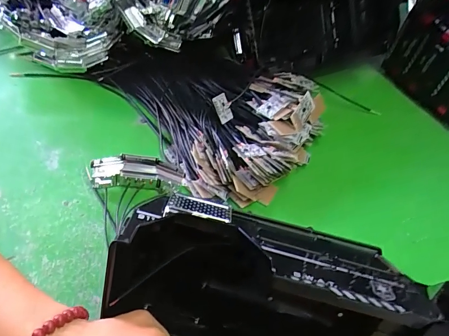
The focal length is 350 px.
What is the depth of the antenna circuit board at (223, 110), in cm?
42.3
